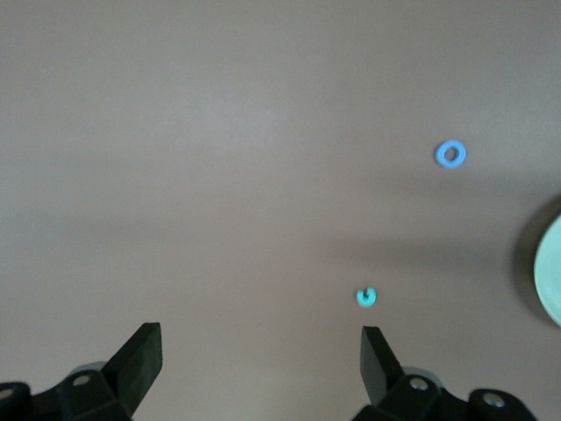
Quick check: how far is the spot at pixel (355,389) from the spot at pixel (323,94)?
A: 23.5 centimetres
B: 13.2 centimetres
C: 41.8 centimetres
C: 41.8 centimetres
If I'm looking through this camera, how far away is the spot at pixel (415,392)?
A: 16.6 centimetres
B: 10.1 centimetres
B: 10.1 centimetres
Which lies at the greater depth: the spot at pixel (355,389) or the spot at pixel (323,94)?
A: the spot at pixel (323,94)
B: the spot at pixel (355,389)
B: the spot at pixel (355,389)
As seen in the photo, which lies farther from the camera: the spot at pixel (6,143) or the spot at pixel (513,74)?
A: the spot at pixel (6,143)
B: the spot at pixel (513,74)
A: the spot at pixel (6,143)
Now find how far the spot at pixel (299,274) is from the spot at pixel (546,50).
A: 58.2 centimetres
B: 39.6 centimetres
B: 39.6 centimetres
